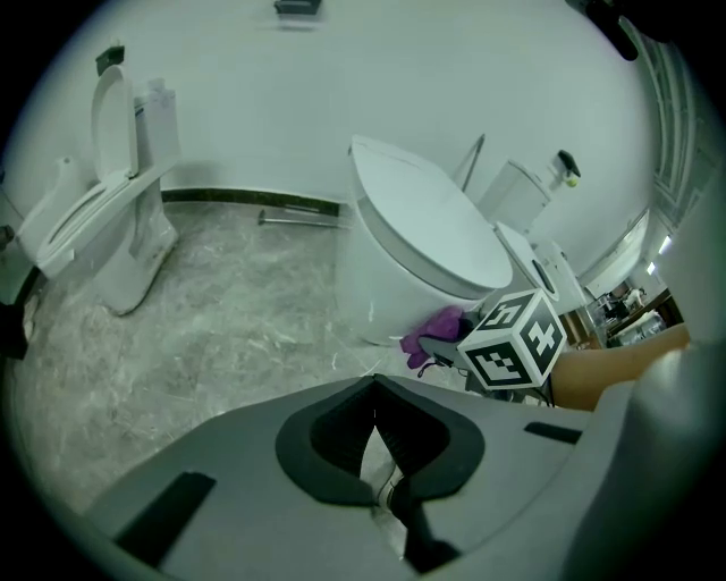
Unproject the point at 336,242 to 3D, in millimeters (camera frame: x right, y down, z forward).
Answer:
(-173, -257, 902)

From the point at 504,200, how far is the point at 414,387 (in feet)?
3.131

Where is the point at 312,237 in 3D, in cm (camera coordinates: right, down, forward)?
(-29.7, -27.7, 86.9)

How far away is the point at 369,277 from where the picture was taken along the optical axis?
0.328 meters

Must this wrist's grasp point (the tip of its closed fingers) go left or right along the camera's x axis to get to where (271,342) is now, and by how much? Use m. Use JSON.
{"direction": "left", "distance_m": 0.334}

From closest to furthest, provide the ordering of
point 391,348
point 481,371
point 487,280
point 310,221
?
point 481,371, point 487,280, point 391,348, point 310,221

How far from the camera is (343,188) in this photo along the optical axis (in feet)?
3.000

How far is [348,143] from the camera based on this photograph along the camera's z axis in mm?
711

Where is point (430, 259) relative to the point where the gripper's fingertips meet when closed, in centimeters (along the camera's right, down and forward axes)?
(7.5, -9.4, 11.1)

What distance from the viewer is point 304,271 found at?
2.392ft

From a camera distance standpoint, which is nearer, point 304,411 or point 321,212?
point 304,411

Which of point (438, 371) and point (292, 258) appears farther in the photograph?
point (292, 258)

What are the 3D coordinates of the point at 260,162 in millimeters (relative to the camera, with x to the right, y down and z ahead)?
(-583, -686, 714)

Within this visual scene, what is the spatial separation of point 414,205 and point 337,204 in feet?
2.731

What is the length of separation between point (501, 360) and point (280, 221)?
105.4 centimetres

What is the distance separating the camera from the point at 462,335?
243 mm

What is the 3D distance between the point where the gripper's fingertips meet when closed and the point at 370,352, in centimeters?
53.0

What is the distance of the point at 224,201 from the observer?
826mm

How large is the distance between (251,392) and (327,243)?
73.3 cm

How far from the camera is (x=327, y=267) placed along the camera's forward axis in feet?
2.570

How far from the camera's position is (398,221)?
24.4 cm

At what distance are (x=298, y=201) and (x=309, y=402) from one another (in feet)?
3.665

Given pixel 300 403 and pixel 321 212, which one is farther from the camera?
pixel 321 212

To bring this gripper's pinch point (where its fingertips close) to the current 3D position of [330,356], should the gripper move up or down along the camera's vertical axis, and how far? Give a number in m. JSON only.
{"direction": "down", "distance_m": 0.176}

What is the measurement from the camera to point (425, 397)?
76 millimetres

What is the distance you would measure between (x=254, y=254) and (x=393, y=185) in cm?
68.5

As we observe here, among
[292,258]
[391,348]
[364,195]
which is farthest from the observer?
[292,258]
